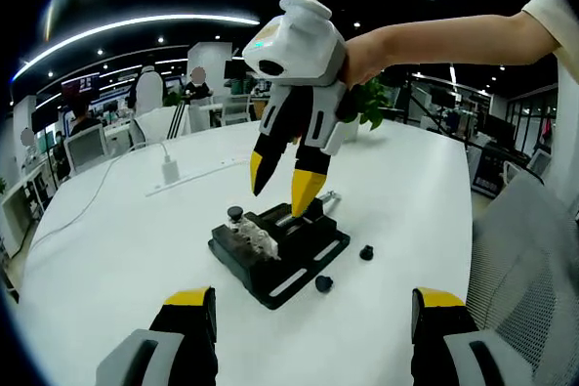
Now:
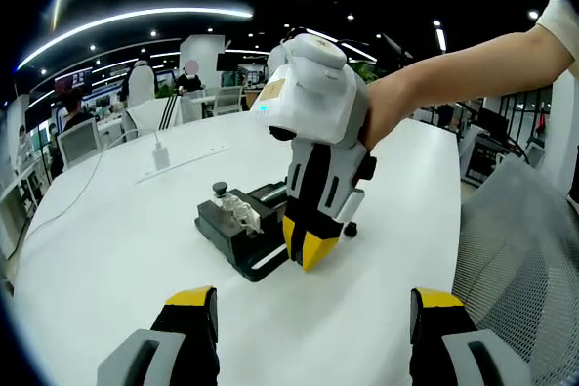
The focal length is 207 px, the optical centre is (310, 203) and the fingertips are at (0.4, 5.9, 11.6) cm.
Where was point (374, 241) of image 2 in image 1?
[384, 256]
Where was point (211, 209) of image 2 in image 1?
[226, 235]
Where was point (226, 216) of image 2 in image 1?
[242, 243]
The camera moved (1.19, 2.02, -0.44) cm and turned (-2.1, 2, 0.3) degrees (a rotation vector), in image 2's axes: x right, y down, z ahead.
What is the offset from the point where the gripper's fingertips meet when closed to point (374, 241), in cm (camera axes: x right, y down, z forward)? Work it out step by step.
In image 1: (384, 256)
Lens distortion: too large to triangulate
Estimated depth ≈ 25.5 cm
Right of the camera ≈ 8.3 cm
Down from the camera ≈ 4.9 cm
Offset = (right, down, depth) − fingertips = (8.3, 4.9, 25.5) − (0.4, 5.9, 11.6) = (7.9, -1.0, 13.9) cm
Between the fingers? no
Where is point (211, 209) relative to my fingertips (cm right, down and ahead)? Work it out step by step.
In image 1: (226, 235)
Lens distortion: too large to triangulate
Estimated depth ≈ 21.5 cm
Right of the camera ≈ -11.2 cm
Down from the camera ≈ 0.7 cm
Offset = (right, down, depth) − fingertips = (-11.2, 0.7, 21.5) − (0.4, 5.9, 11.6) = (-11.6, -5.2, 9.9) cm
Between the fingers? no
